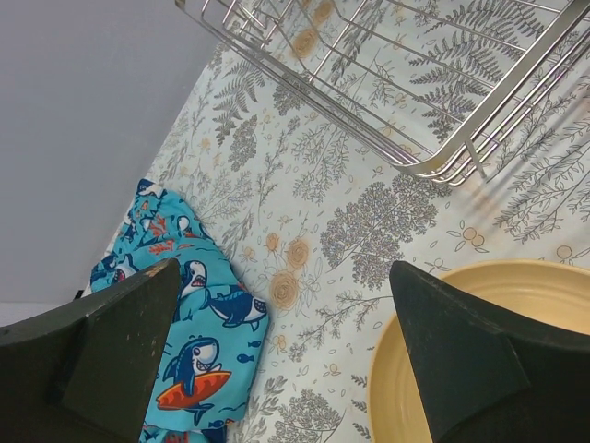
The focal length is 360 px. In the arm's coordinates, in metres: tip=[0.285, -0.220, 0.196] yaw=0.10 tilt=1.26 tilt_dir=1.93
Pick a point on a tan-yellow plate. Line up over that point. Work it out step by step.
Tan-yellow plate: at (546, 291)
Where the gripper would land: (425, 300)
Offset right in the picture ≈ 0.080 m
Offset up in the picture ≈ 0.001 m
Picture right, in the arm's axes = (cos(yaw), sin(yaw)) = (cos(0.10), sin(0.10)) = (0.995, 0.100)
Picture up, in the arm's axes = (-sin(yaw), cos(yaw)) = (-0.100, 0.995)
Move = offset right × picture right + offset up × picture up = 0.080 × (0.995, 0.100) + 0.001 × (-0.100, 0.995) = (0.080, 0.009) m
Goal = tip + move = (0.285, -0.220) + (0.080, 0.009) = (0.365, -0.211) m
Length of the move = √(0.080² + 0.009²) = 0.081 m
Lined up before moving (within 0.02 m)? 0.081 ≥ 0.02, so no
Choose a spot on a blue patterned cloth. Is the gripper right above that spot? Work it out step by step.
Blue patterned cloth: at (219, 323)
Where the gripper would land: (425, 300)
Offset right in the picture ≈ -0.199 m
Offset up in the picture ≈ -0.015 m
Picture right, in the arm's axes = (cos(yaw), sin(yaw)) = (cos(0.10), sin(0.10)) = (0.995, 0.100)
Picture up, in the arm's axes = (-sin(yaw), cos(yaw)) = (-0.100, 0.995)
Move = offset right × picture right + offset up × picture up = -0.199 × (0.995, 0.100) + (-0.015) × (-0.100, 0.995) = (-0.197, -0.035) m
Goal = tip + move = (0.285, -0.220) + (-0.197, -0.035) = (0.088, -0.255) m
Length of the move = √((-0.197)² + (-0.035)²) = 0.200 m
Lined up (within 0.02 m)? 0.200 ≥ 0.02, so no
